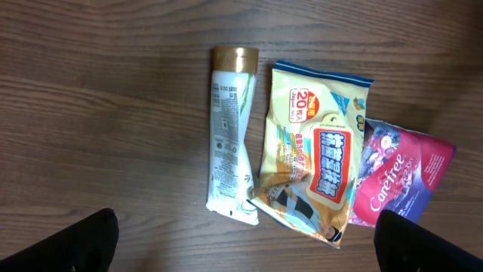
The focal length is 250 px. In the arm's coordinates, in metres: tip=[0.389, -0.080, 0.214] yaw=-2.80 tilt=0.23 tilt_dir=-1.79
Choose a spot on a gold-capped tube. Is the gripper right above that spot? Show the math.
Gold-capped tube: at (230, 137)
Spot straight below the gripper: (221, 124)
Offset right in the image ≈ 0.009 m
Offset up in the image ≈ -0.013 m
Image right, in the arm's axes = (cos(yaw), sin(yaw)) = (cos(-2.80), sin(-2.80)) = (-0.942, -0.335)
Image up, in the arm's axes = (-sin(yaw), cos(yaw)) = (0.335, -0.942)
Move = offset right * image right + offset up * image up = 0.009 * (-0.942, -0.335) + (-0.013) * (0.335, -0.942) = (-0.013, 0.009) m
Goal = tip + move = (0.389, -0.080) + (-0.013, 0.009) = (0.376, -0.071) m
Length of the move = sqrt((-0.013)^2 + 0.009^2) = 0.016 m
Lined up (within 0.02 m)? 0.016 < 0.02, so yes
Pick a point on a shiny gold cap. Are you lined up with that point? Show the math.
Shiny gold cap: at (235, 58)
Spot straight below the gripper: (221, 124)
Offset right in the image ≈ 0.014 m
Offset up in the image ≈ 0.069 m
Image right, in the arm's axes = (cos(yaw), sin(yaw)) = (cos(-2.80), sin(-2.80)) = (-0.942, -0.335)
Image up, in the arm's axes = (-sin(yaw), cos(yaw)) = (0.335, -0.942)
Move = offset right * image right + offset up * image up = 0.014 * (-0.942, -0.335) + 0.069 * (0.335, -0.942) = (0.010, -0.070) m
Goal = tip + move = (0.389, -0.080) + (0.010, -0.070) = (0.399, -0.150) m
Length of the move = sqrt(0.010^2 + (-0.070)^2) = 0.071 m
Lined up (within 0.02 m)? 0.071 >= 0.02, so no
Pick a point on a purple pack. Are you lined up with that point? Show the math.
Purple pack: at (396, 177)
Spot straight below the gripper: (221, 124)
Offset right in the image ≈ 0.207 m
Offset up in the image ≈ -0.064 m
Image right, in the arm's axes = (cos(yaw), sin(yaw)) = (cos(-2.80), sin(-2.80)) = (-0.942, -0.335)
Image up, in the arm's axes = (-sin(yaw), cos(yaw)) = (0.335, -0.942)
Move = offset right * image right + offset up * image up = 0.207 * (-0.942, -0.335) + (-0.064) * (0.335, -0.942) = (-0.216, -0.009) m
Goal = tip + move = (0.389, -0.080) + (-0.216, -0.009) = (0.173, -0.089) m
Length of the move = sqrt((-0.216)^2 + (-0.009)^2) = 0.216 m
Lined up (within 0.02 m)? 0.216 >= 0.02, so no
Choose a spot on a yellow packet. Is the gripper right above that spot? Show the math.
Yellow packet: at (313, 151)
Spot straight below the gripper: (221, 124)
Offset right in the image ≈ 0.107 m
Offset up in the image ≈ -0.034 m
Image right, in the arm's axes = (cos(yaw), sin(yaw)) = (cos(-2.80), sin(-2.80)) = (-0.942, -0.335)
Image up, in the arm's axes = (-sin(yaw), cos(yaw)) = (0.335, -0.942)
Move = offset right * image right + offset up * image up = 0.107 * (-0.942, -0.335) + (-0.034) * (0.335, -0.942) = (-0.112, -0.004) m
Goal = tip + move = (0.389, -0.080) + (-0.112, -0.004) = (0.277, -0.084) m
Length of the move = sqrt((-0.112)^2 + (-0.004)^2) = 0.112 m
Lined up (within 0.02 m)? 0.112 >= 0.02, so no
